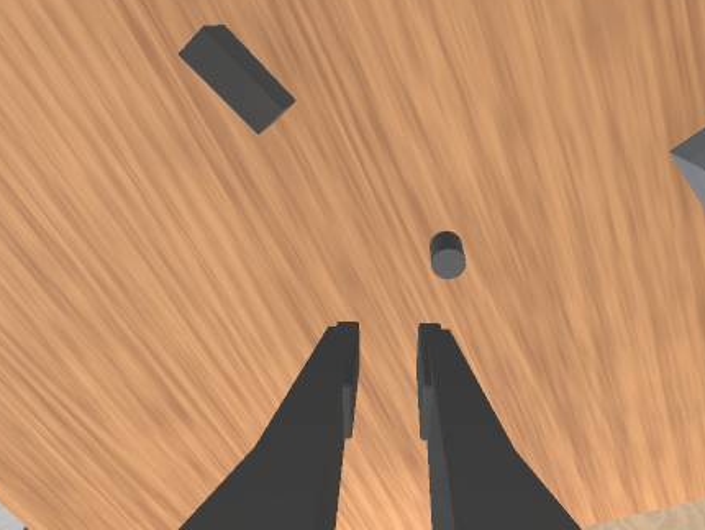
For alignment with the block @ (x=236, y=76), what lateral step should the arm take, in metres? Maybe 0.075 m left.
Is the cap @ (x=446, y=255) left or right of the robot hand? The answer is right.
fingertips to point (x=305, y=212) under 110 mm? No
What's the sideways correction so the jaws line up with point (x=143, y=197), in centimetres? From here, 15.1 cm left.
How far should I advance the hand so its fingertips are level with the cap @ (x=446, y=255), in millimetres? Estimated 127 mm.
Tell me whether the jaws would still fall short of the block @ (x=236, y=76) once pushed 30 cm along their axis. No
